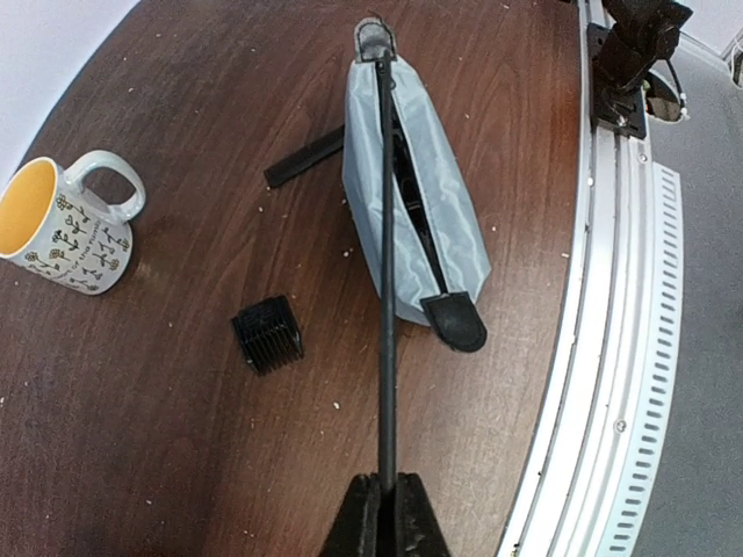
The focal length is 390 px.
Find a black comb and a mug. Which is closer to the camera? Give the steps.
Black comb: at (267, 330), depth ≈ 29.3 cm
Mug: at (60, 231), depth ≈ 22.6 cm
Compare the depths: 22.6 < 29.3
Answer: mug
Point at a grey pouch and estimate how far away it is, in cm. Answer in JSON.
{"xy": [442, 266], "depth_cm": 22.0}
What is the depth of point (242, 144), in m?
0.354
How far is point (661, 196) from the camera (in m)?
0.330
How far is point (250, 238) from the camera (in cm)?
32.6
